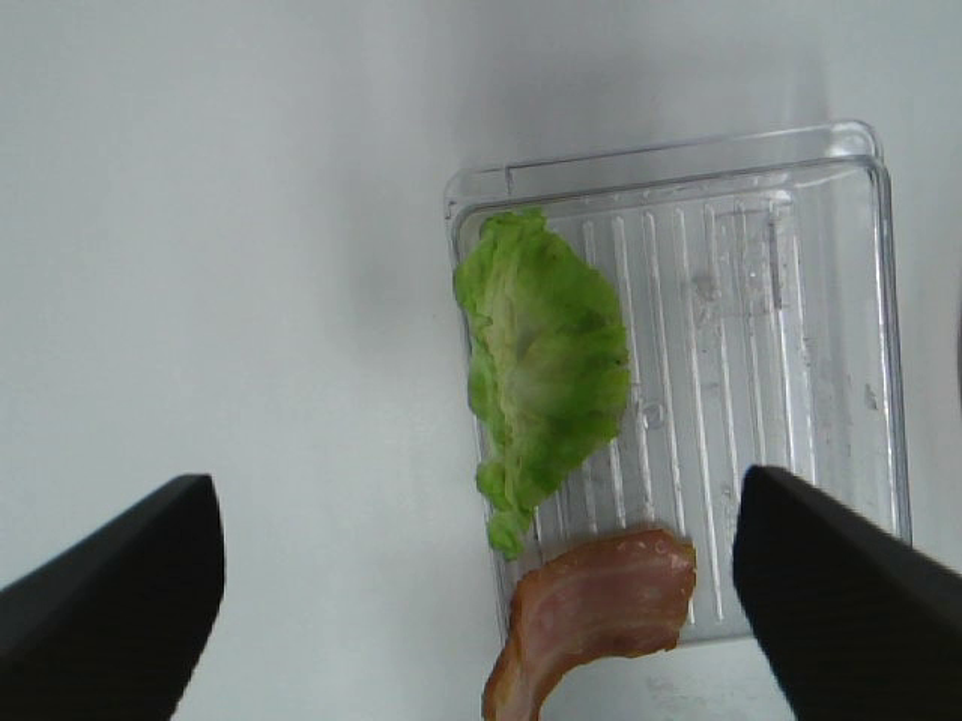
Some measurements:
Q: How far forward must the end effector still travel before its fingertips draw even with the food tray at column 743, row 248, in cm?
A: 16.7
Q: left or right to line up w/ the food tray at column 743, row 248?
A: right
